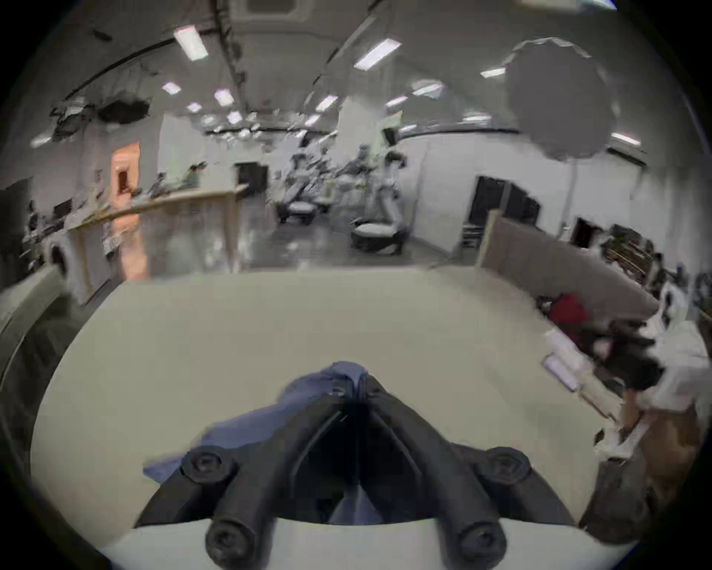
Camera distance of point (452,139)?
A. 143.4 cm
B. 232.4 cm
B. 232.4 cm
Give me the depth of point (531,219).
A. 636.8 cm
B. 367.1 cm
B. 367.1 cm
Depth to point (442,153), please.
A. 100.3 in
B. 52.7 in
A. 100.3 in
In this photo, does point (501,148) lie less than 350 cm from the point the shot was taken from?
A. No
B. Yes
A. No
